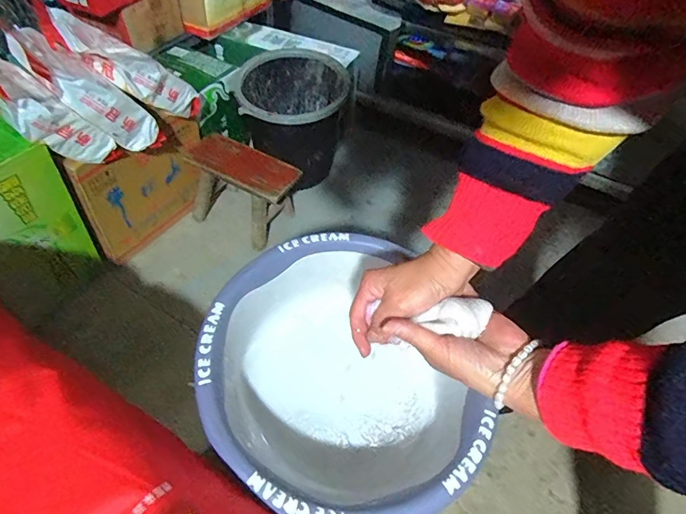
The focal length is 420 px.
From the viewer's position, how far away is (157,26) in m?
0.975

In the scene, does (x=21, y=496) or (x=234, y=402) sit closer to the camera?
(x=21, y=496)

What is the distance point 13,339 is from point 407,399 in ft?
1.604

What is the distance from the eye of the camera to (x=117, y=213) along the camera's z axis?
865 millimetres

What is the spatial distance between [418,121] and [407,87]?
11.1cm

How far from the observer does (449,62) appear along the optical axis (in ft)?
4.347

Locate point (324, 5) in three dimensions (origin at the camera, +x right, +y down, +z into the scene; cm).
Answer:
(-6.4, -80.5, 135.6)

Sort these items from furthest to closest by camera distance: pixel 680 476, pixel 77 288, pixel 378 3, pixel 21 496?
1. pixel 378 3
2. pixel 77 288
3. pixel 21 496
4. pixel 680 476

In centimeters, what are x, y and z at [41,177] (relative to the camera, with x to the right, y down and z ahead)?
(-52.6, -13.8, 69.6)

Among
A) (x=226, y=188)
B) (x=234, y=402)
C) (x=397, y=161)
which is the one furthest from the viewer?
(x=397, y=161)

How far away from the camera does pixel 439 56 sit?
132.2 centimetres

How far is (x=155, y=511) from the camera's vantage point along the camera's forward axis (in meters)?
0.320

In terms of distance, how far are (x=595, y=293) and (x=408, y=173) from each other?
0.738m

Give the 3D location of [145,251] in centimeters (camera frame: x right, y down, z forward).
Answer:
(-46.2, -1.2, 95.0)

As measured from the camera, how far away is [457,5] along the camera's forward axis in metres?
1.118

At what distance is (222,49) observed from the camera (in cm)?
110.9

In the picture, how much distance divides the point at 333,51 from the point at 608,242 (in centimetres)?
82.4

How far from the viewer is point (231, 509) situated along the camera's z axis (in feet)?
1.254

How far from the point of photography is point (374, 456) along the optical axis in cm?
55.8

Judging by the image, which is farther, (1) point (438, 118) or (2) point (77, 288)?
(1) point (438, 118)

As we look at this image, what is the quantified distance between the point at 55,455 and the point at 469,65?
1368 mm

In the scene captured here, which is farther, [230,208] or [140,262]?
[230,208]

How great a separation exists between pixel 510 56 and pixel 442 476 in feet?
1.290
